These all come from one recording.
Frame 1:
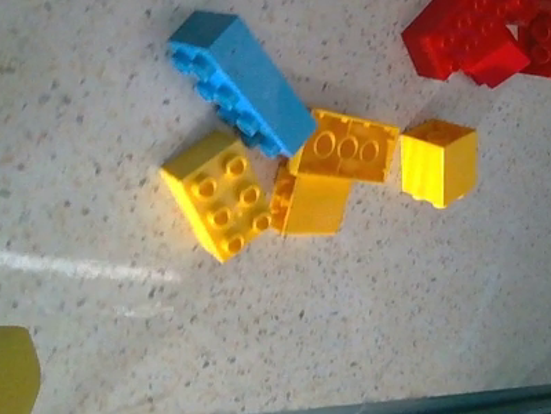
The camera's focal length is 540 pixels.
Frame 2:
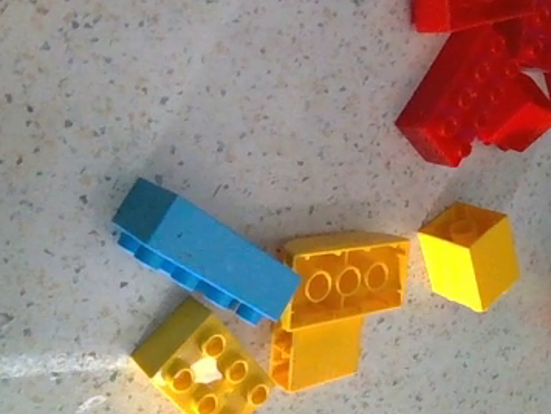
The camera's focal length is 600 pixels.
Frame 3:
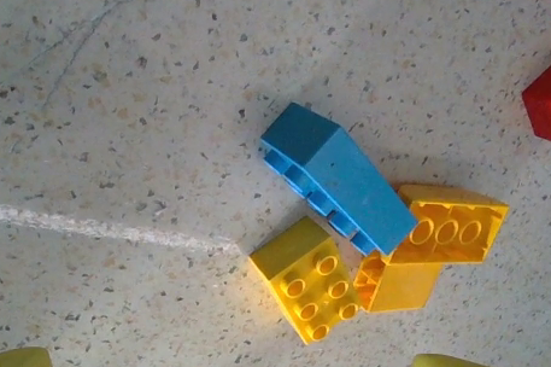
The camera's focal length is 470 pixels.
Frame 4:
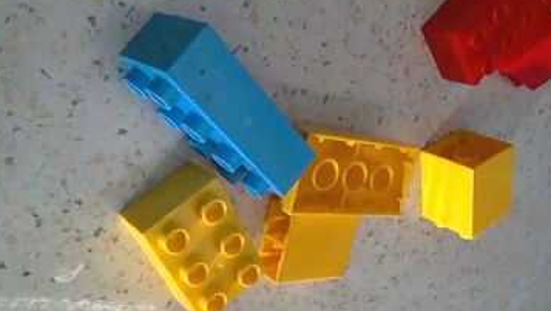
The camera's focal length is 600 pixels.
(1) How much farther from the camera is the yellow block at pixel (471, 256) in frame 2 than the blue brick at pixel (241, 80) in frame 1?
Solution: 3 inches.
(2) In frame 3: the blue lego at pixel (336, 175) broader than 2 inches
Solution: Nope.
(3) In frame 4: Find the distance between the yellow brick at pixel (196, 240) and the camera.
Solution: 8 inches.
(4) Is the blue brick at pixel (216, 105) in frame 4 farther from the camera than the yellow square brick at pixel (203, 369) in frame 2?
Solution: Nope.
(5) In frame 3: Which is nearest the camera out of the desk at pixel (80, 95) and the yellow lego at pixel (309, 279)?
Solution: The desk.
